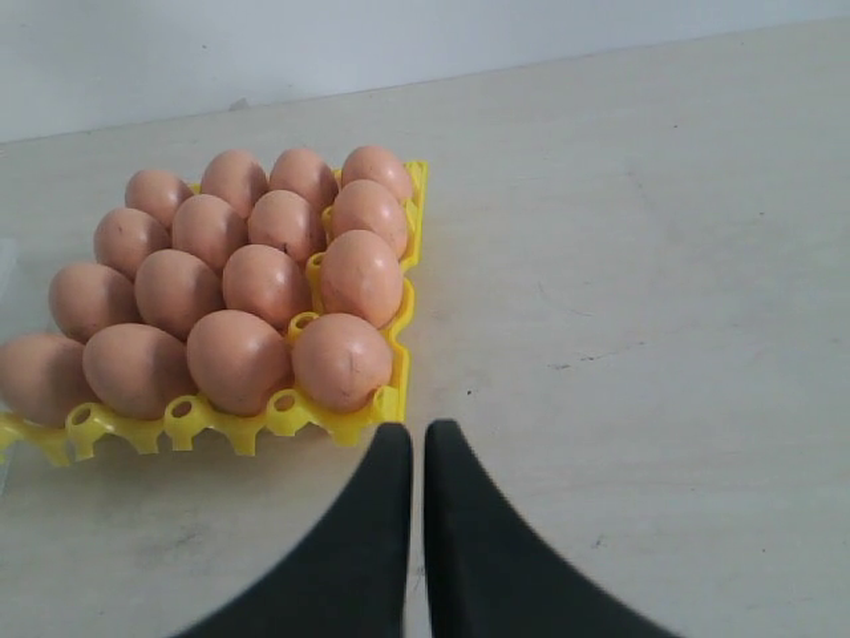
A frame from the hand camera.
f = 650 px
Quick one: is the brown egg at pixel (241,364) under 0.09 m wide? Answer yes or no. yes
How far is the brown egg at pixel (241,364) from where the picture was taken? approx. 0.29 m
